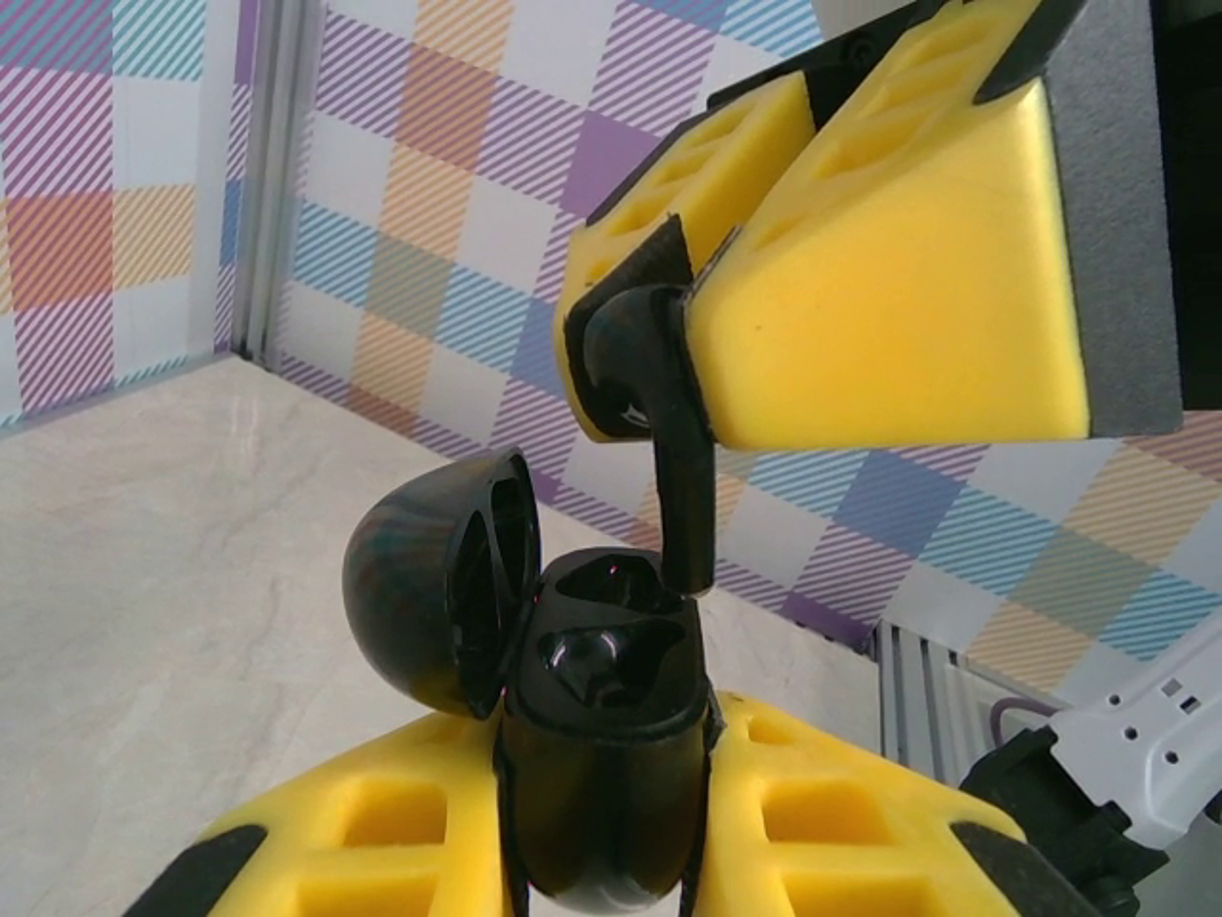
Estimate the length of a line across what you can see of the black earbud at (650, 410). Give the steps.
Real size ≈ 3.2 cm
Edge pixels: (628, 290), (686, 594)
Apparent size = √((686 − 628)² + (594 − 290)²) = 309 px
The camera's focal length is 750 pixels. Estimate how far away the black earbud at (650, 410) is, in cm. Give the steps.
Distance = focal length × real size ÷ apparent size = 750 × 3.2 ÷ 309 = 7.8 cm
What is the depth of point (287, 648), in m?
0.485
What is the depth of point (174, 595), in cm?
49.2
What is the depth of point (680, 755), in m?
0.066
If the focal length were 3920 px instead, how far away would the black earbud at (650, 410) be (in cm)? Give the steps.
Distance = focal length × real size ÷ apparent size = 3920 × 3.2 ÷ 309 = 40.6 cm
